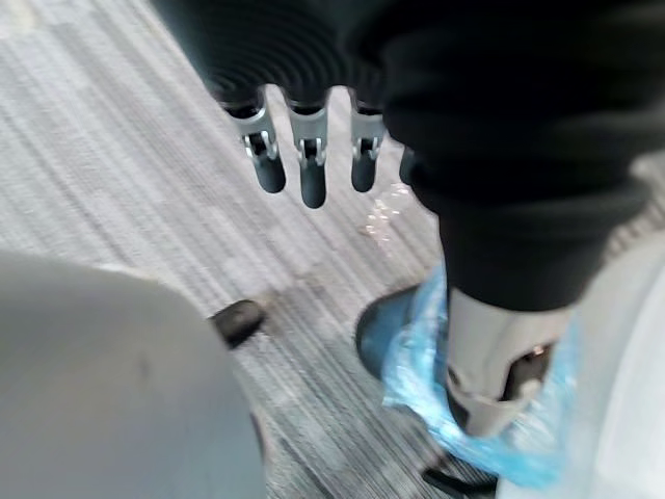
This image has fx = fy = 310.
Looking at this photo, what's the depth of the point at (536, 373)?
7.9cm.
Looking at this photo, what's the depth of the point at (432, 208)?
6.0cm.
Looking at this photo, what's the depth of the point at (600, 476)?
36.0cm.
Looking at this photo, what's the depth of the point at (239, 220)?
57.3cm.
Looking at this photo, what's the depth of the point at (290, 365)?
54.3cm.
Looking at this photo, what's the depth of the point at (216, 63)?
7.8cm.
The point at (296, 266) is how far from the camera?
58.5cm.
